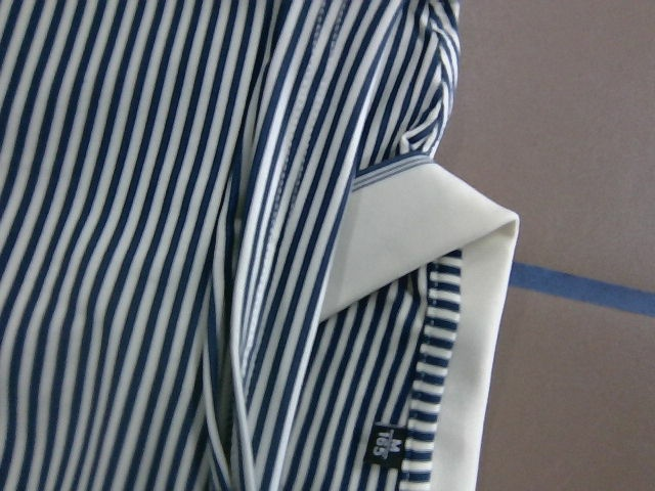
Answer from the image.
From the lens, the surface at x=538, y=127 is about 19.3 cm away.
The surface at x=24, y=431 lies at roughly 14.3 cm from the camera.
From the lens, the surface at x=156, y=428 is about 14.8 cm away.
